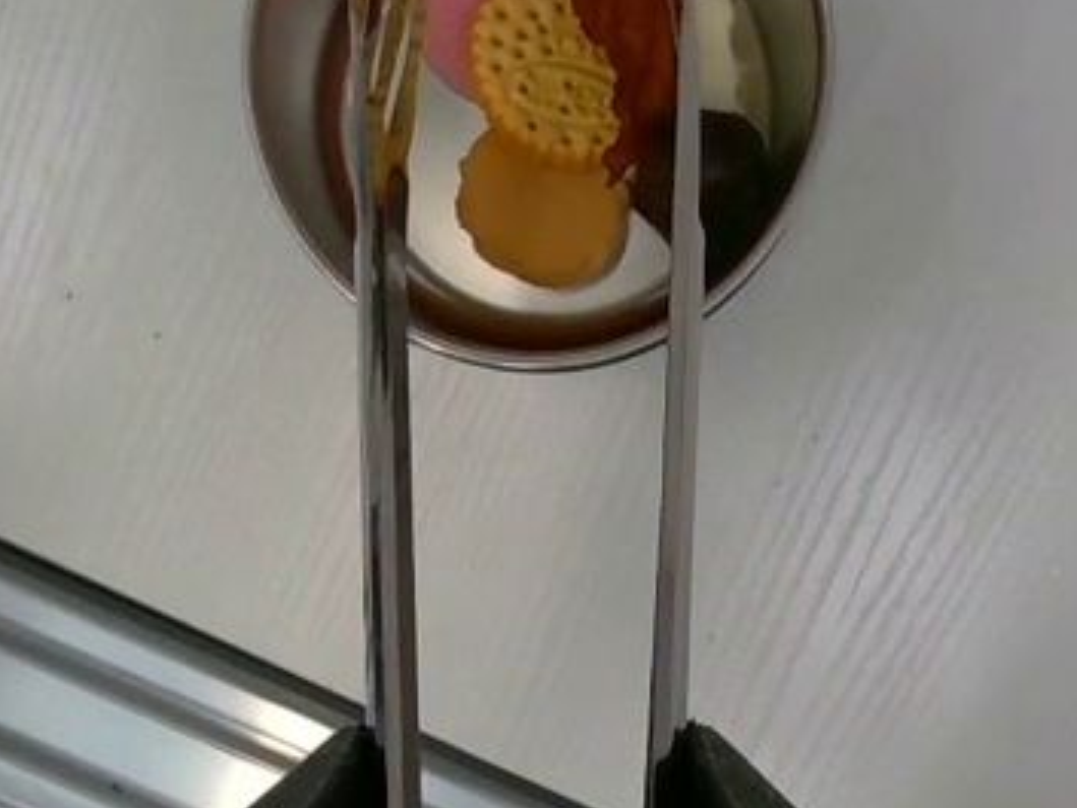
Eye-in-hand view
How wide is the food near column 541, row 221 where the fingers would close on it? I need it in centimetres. ~2.6 centimetres
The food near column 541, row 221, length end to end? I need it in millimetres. ~41 millimetres
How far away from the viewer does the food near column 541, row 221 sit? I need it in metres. ~0.281 metres
